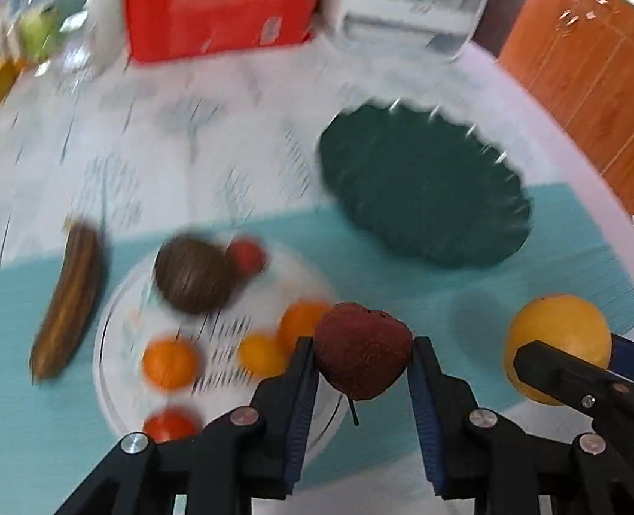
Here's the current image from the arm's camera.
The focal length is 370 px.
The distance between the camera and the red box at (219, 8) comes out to 16 inches.
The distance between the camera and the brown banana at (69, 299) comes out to 9 inches.
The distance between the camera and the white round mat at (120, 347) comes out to 10 inches.
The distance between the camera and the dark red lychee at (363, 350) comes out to 4 inches.
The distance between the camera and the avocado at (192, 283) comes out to 9 inches.
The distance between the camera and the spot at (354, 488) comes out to 9 inches.
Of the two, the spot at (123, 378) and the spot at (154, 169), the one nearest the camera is the spot at (123, 378).
